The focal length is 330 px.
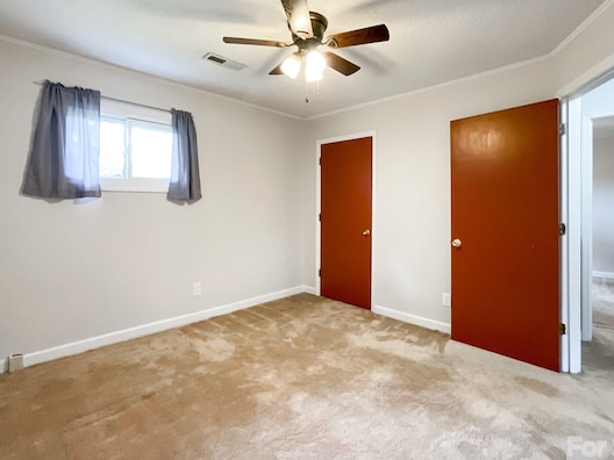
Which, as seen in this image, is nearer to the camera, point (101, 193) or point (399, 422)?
point (399, 422)

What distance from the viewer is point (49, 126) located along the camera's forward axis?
2579mm

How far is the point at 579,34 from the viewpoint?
2167 millimetres

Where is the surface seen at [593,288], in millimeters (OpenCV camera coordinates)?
(4443, 907, 4965)

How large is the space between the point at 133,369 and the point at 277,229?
2325 millimetres

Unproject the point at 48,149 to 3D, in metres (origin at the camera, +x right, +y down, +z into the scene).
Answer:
(-2.00, -0.63, 2.58)

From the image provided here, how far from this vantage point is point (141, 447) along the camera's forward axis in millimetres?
1725

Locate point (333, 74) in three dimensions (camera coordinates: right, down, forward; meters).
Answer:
(0.25, -1.44, 3.00)

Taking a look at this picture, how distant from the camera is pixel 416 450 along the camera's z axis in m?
1.66

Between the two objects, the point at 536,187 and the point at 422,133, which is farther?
the point at 422,133

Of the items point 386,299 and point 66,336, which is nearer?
point 66,336

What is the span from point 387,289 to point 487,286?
115 cm

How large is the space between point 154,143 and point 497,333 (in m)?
3.59

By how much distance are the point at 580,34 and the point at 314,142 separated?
2914mm

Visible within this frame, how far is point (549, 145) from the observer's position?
2.39 metres

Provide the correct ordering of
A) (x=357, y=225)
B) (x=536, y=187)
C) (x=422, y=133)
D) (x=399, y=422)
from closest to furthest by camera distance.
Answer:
(x=399, y=422) < (x=536, y=187) < (x=422, y=133) < (x=357, y=225)

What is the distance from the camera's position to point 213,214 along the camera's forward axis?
3.68 m

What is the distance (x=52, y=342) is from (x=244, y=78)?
9.16 feet

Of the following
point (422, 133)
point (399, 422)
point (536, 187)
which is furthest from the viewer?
point (422, 133)

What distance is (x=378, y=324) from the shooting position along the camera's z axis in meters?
3.45

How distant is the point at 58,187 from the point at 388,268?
3182mm

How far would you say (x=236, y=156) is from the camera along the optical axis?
3.87 meters

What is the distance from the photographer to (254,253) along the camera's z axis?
4113 mm
